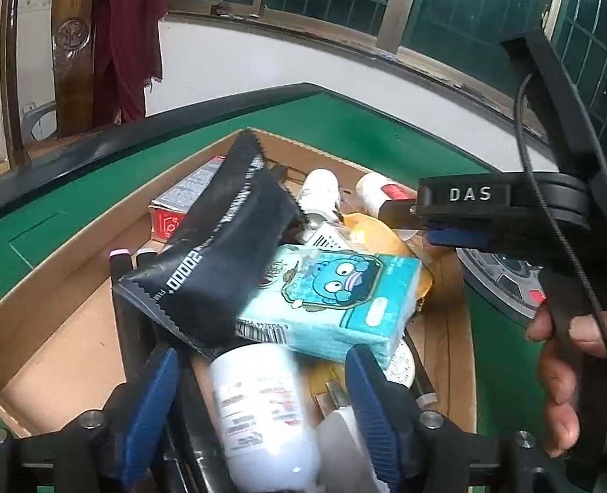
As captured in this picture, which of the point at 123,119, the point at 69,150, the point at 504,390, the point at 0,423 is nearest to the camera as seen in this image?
the point at 0,423

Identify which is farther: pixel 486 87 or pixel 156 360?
pixel 486 87

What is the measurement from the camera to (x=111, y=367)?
0.131m

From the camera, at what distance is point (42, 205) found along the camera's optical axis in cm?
19.8

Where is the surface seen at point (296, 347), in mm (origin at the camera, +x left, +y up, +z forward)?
(2, -39, 130)

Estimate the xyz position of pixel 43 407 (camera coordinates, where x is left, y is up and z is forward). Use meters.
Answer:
(0.107, -0.068, 0.103)

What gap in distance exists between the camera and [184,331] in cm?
12.3

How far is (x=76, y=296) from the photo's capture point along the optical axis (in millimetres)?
146

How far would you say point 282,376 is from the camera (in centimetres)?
11.5

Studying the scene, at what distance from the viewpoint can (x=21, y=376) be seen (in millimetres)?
108

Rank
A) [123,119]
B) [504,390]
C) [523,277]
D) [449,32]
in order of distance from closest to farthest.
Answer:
[504,390]
[523,277]
[123,119]
[449,32]

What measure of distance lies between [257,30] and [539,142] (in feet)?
4.214

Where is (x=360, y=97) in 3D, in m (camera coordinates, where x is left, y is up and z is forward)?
(-0.247, 0.612, 1.322)

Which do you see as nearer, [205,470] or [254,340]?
[205,470]

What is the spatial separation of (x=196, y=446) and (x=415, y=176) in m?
0.428

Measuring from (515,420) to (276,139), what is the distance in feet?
0.958

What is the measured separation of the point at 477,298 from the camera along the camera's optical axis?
26.3 centimetres

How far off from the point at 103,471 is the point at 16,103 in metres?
0.999

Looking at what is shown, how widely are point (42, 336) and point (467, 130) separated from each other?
57.35 inches

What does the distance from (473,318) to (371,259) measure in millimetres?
146

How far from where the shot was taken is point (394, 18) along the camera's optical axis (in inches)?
47.53

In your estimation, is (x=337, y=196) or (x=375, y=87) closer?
(x=337, y=196)

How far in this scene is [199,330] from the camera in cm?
12.6
